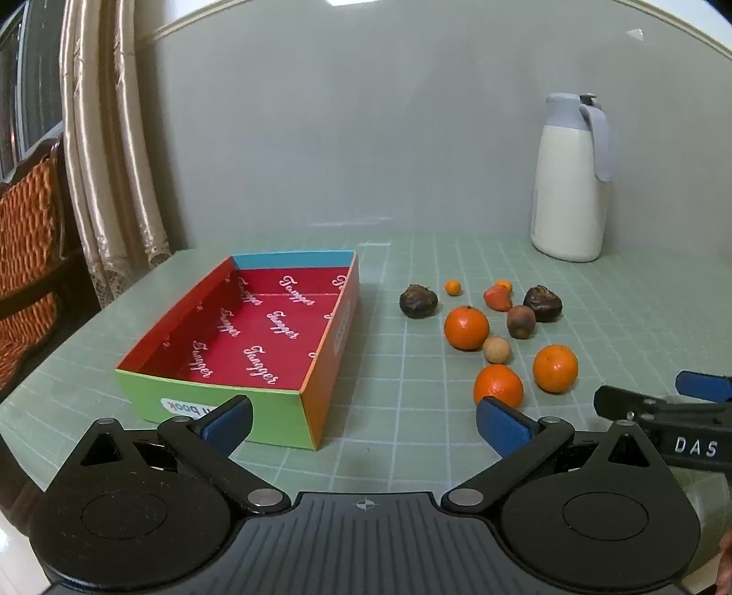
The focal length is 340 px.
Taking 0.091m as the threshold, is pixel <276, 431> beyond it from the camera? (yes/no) yes
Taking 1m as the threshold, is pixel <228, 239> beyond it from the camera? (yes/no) no
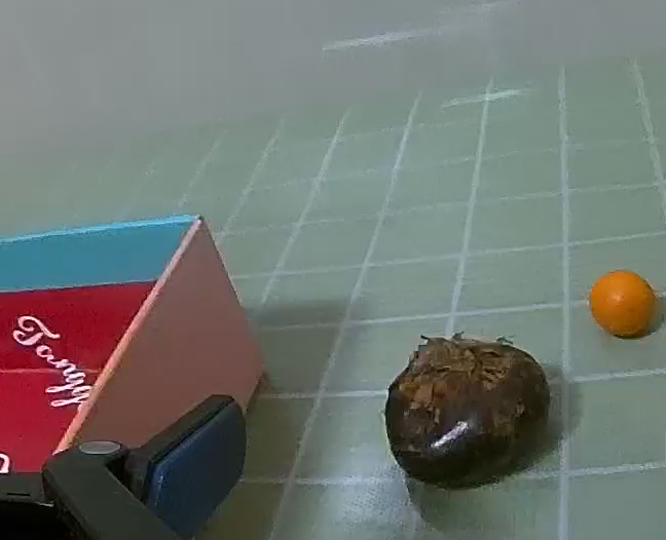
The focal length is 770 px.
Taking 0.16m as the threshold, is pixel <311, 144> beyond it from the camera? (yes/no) yes
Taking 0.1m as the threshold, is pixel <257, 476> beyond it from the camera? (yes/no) yes
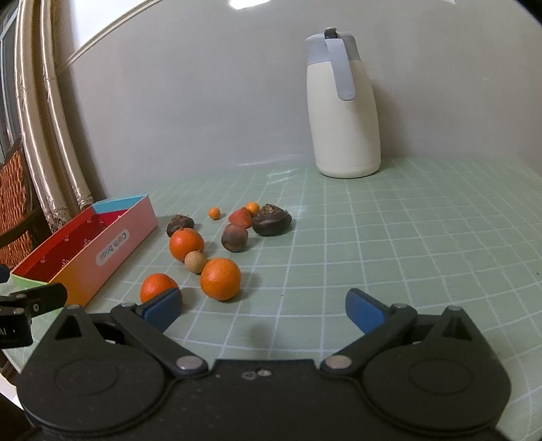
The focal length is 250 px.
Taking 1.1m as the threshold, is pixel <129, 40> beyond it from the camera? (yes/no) no
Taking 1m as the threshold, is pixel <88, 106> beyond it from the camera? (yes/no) no
